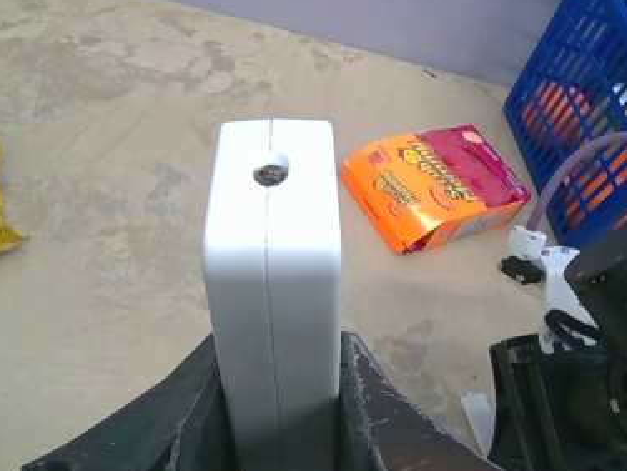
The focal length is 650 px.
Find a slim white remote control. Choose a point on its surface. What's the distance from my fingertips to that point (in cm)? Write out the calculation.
Where the fingertips would meet: pixel (289, 342), depth ≈ 14.8 cm
Slim white remote control: pixel (271, 313), depth ≈ 9.6 cm
Forward = object depth − fingertip depth = 9.6 − 14.8 = -5.2 cm
Right of the fingertips ≈ 0.0 cm
Down from the fingertips ≈ -1.3 cm
Straight-line distance = √(forward² + right² + down²) = √((-5.2)² + 0.0² + (-1.3)²) = 5.4 cm
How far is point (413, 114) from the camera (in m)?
0.721
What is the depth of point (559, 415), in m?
0.393
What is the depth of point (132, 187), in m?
0.513
